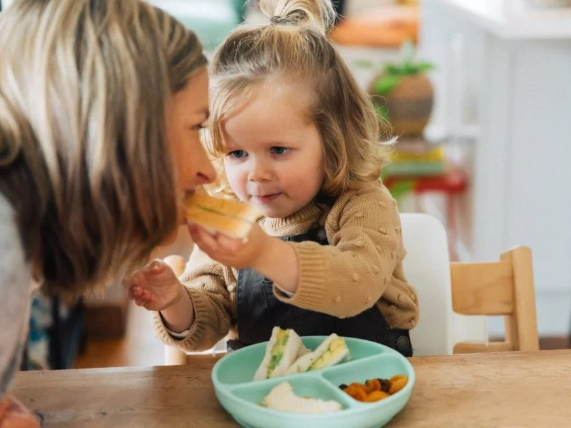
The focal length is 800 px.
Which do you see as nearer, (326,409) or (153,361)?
(326,409)

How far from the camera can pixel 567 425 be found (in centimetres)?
88

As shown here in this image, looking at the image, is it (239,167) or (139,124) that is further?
(239,167)

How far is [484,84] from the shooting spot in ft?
8.94

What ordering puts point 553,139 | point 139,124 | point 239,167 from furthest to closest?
1. point 553,139
2. point 239,167
3. point 139,124

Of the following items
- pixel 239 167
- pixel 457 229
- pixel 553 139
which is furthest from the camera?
pixel 457 229

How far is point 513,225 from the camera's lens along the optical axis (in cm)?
275

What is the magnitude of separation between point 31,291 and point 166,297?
323mm

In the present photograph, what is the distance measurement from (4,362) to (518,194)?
222cm

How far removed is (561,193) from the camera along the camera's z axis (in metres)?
2.70

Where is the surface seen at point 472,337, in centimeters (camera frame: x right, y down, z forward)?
(39, 26, 167)

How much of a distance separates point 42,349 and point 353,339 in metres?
1.51

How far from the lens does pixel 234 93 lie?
4.03 ft

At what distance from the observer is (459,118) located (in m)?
3.23

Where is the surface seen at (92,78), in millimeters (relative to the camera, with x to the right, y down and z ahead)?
(-191, -134, 794)

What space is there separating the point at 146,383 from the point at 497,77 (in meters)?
1.98

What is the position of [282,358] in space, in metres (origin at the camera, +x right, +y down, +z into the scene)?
(0.00, 0.18, 0.99)

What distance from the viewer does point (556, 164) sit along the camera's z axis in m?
2.68

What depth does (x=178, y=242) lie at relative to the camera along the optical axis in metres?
3.81

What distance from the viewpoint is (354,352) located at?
1050 millimetres

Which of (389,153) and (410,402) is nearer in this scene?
(410,402)

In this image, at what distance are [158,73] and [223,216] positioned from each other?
0.20 meters

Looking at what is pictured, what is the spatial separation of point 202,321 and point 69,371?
9.7 inches
